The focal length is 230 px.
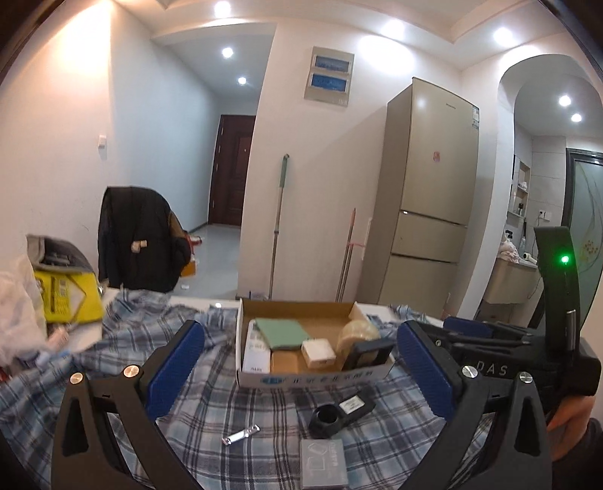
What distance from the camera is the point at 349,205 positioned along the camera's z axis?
162.8cm

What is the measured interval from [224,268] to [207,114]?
8.693 feet

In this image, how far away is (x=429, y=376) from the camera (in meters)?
0.073

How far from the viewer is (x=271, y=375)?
273 mm

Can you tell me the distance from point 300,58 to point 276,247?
1.478 metres

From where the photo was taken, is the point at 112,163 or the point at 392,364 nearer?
the point at 392,364

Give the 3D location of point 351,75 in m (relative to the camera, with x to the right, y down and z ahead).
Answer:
(0.377, -1.337, 1.320)

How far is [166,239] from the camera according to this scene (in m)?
1.230

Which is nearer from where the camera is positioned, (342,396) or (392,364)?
(342,396)

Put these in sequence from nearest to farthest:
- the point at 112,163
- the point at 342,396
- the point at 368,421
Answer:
the point at 368,421 → the point at 342,396 → the point at 112,163

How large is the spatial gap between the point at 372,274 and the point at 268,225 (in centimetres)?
80.8

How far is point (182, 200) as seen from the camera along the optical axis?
301.2cm

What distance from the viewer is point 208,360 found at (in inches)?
11.77

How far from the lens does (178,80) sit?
1.921m

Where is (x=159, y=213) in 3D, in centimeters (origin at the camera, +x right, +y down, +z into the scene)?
(-85.2, -24.4, 118.8)

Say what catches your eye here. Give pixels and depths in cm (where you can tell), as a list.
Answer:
- white block (319, 352): 34.7 cm
- remote (256, 349): 33.8 cm
- grey flat box (323, 464)
- plaid cloth (211, 400): 24.4 cm
- small metal clip (237, 436): 19.6 cm
- cardboard box (313, 377): 28.7 cm

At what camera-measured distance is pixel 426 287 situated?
1.296 m

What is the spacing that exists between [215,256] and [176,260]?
1541 mm
